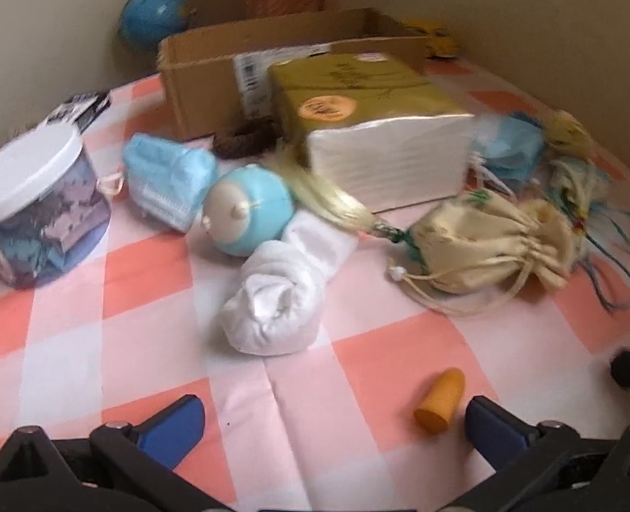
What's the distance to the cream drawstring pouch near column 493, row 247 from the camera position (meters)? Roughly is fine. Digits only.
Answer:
0.17
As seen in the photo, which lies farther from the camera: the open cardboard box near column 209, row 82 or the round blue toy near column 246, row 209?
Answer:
open cardboard box
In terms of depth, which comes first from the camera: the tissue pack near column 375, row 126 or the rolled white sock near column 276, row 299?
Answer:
rolled white sock
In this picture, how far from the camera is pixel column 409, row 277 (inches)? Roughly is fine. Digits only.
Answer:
8
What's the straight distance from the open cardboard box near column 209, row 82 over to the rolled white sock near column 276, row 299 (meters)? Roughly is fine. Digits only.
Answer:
0.22
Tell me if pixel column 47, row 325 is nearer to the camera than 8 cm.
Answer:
Nope
